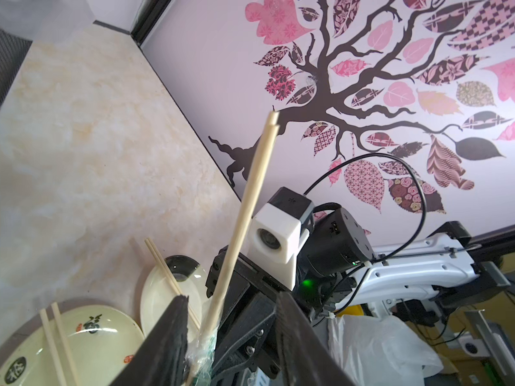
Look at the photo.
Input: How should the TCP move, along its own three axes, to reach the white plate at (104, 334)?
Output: Left 154 mm, down 184 mm, forward 96 mm
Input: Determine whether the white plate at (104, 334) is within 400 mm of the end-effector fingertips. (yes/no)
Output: Yes
